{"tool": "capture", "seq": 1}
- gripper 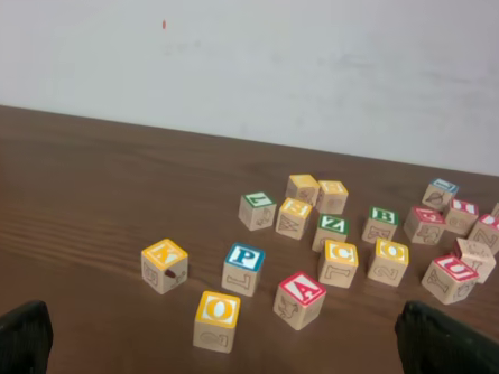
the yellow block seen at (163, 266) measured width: 0.05 m
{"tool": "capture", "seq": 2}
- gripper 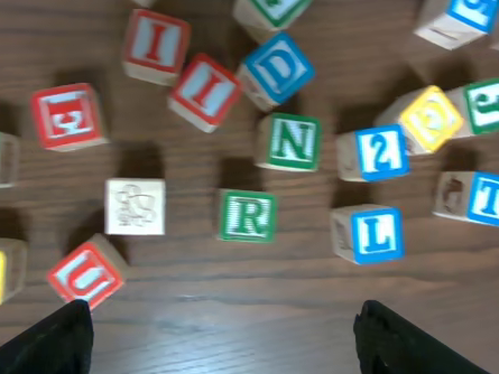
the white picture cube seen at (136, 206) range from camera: 0.20 m
